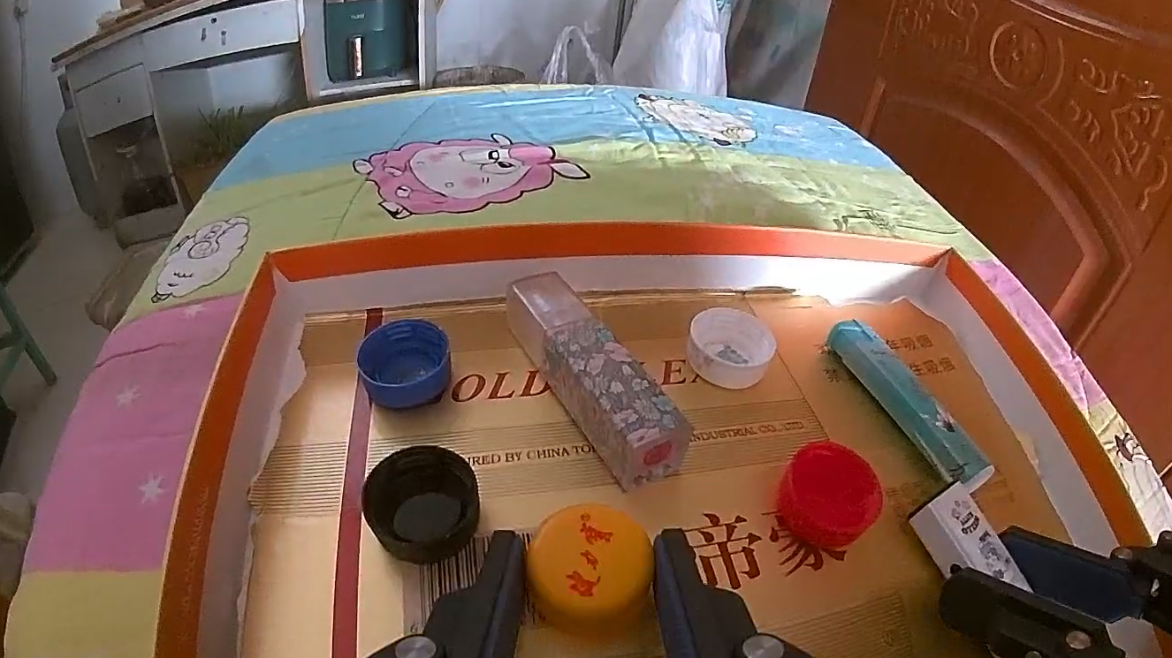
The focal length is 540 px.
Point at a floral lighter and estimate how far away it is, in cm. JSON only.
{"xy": [606, 390], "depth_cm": 14.7}
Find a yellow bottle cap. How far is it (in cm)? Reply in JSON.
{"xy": [590, 578], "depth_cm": 11.4}
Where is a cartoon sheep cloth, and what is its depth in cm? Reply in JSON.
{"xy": [465, 174], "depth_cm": 27.5}
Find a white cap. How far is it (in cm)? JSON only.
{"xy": [730, 348], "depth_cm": 17.8}
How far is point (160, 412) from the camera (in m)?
0.150
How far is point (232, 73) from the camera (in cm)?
120.2
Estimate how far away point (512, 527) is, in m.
0.135
